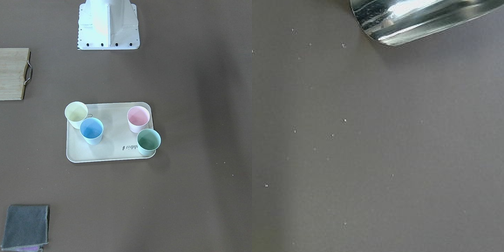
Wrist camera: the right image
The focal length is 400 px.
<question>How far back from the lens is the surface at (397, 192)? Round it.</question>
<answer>Around 14 inches</answer>
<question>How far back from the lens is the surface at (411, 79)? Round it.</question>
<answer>Around 14 inches</answer>
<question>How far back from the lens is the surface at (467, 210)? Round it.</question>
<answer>Around 14 inches</answer>
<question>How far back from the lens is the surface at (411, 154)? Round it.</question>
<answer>Around 14 inches</answer>
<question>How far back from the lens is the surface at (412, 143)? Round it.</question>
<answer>Around 14 inches</answer>
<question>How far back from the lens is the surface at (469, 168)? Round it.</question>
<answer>Around 14 inches</answer>
